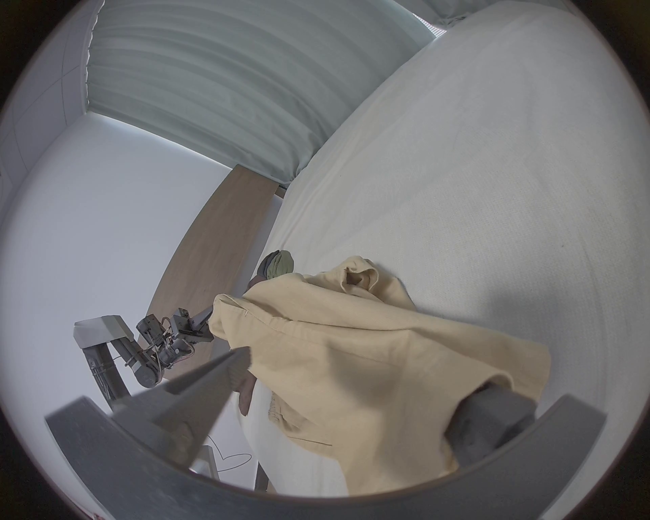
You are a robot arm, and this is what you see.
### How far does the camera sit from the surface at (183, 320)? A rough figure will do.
I'd say 31 cm.

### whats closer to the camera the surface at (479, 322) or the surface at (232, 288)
The surface at (479, 322) is closest.

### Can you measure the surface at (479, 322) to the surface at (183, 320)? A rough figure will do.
About 48 cm.

